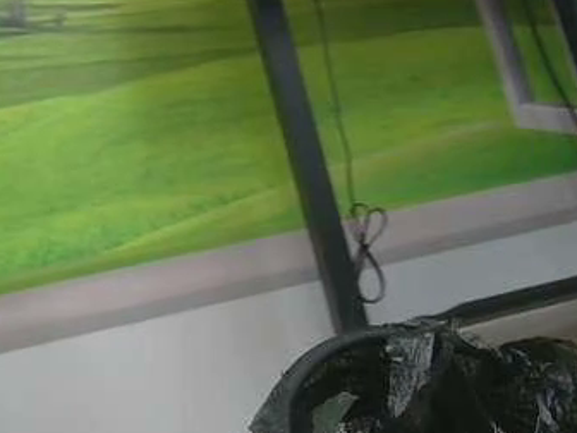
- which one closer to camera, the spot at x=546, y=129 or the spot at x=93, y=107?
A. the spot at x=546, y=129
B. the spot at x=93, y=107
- B
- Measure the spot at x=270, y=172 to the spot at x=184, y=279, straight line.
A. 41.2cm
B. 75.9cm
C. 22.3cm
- C
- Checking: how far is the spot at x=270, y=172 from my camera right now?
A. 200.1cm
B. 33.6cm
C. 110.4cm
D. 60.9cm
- C
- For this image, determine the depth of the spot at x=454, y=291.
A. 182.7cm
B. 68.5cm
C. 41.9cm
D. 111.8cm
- D
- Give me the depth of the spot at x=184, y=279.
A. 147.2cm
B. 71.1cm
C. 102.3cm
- C
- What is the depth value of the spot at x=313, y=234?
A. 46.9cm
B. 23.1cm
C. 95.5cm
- C
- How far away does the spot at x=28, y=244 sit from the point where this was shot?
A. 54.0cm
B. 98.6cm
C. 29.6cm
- B
